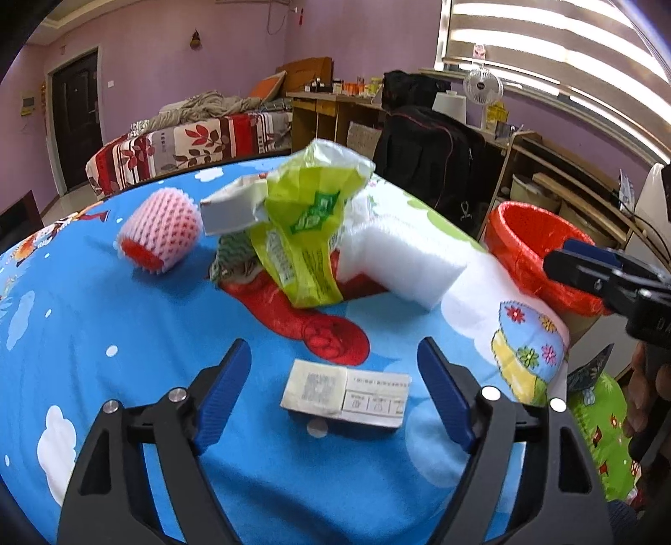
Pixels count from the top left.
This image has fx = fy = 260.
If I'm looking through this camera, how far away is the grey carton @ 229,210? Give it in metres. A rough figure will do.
0.18

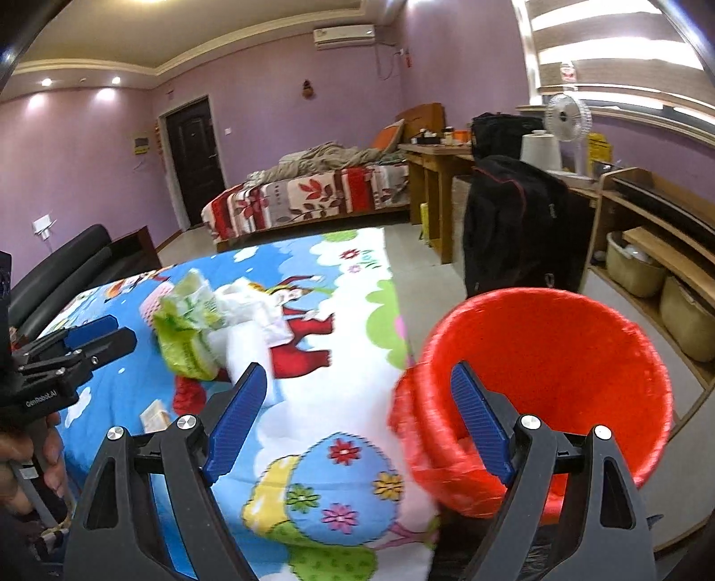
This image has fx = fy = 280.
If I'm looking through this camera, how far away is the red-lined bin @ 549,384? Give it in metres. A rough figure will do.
0.29

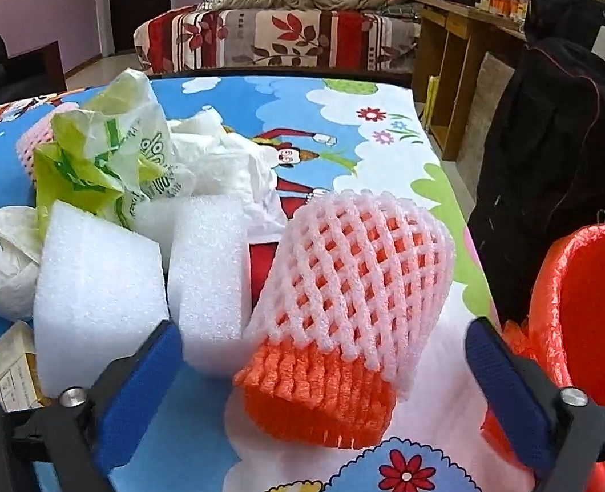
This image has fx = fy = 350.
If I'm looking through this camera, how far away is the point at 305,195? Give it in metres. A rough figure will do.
0.27

